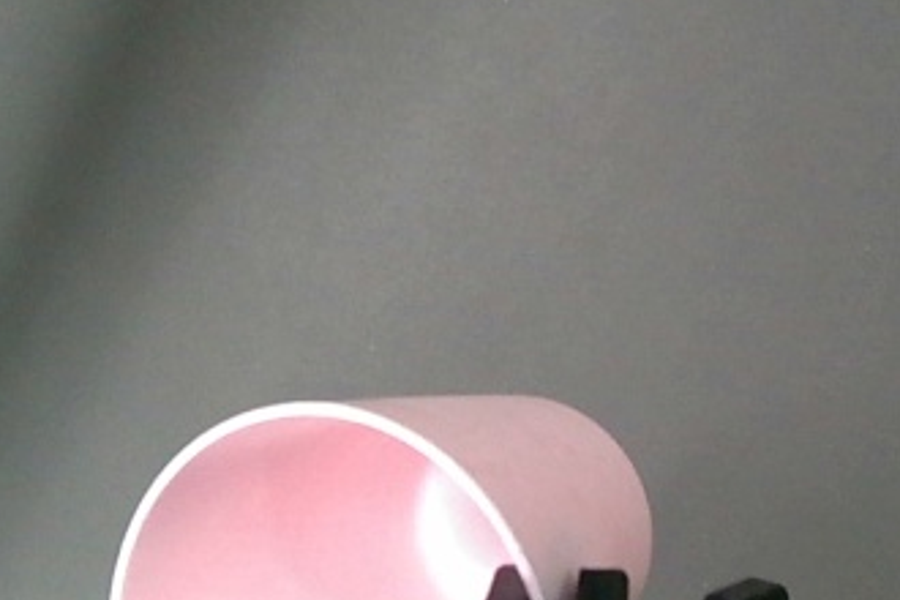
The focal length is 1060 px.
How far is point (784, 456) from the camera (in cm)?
60.4
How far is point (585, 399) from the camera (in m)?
0.626
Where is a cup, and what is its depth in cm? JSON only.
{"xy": [331, 571], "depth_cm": 21.1}
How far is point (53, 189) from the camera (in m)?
0.671
